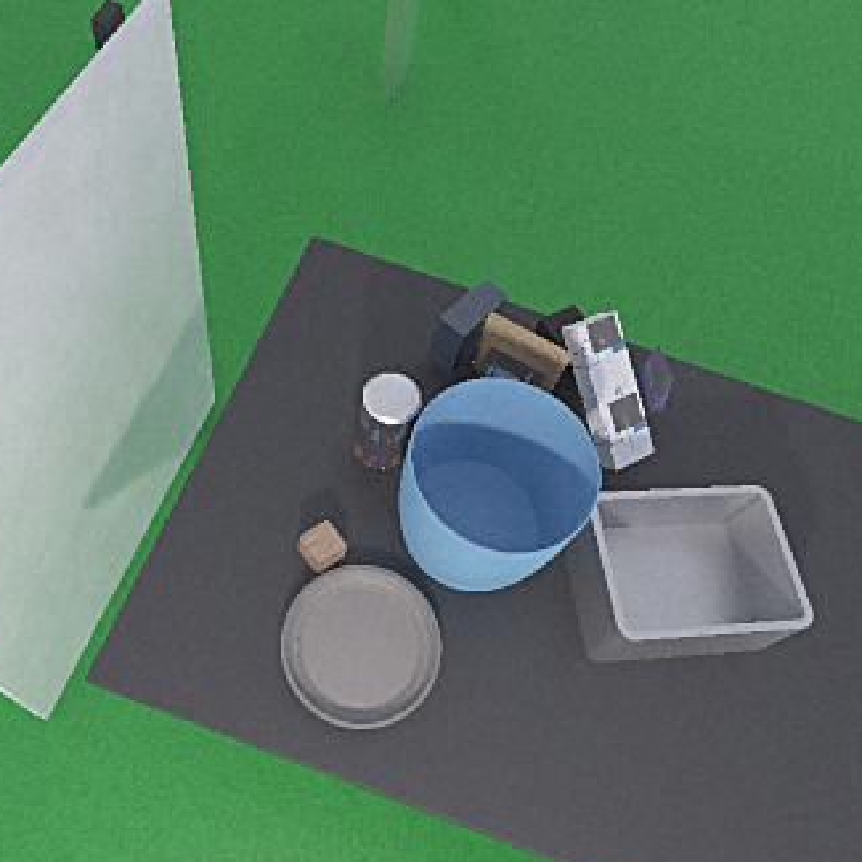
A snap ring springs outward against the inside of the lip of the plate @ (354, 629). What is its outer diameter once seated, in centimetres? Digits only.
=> 15.9
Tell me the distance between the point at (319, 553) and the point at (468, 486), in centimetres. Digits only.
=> 20.6
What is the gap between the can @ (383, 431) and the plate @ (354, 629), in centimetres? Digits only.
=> 12.5
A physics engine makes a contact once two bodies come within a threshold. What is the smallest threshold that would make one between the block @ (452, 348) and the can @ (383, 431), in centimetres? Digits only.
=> 10.8
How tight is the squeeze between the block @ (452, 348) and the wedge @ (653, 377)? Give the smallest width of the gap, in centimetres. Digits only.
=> 19.4
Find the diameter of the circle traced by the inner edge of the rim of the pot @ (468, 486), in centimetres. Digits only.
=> 19.1
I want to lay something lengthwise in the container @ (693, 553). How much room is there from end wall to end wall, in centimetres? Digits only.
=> 19.7
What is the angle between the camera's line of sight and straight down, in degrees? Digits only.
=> 29
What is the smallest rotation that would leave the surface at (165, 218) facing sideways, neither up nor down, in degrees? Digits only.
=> 0
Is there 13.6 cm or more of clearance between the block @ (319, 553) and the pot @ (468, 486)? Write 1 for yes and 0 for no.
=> 0
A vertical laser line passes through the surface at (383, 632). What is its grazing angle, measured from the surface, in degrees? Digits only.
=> 90
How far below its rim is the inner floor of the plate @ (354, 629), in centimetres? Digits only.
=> 1.5
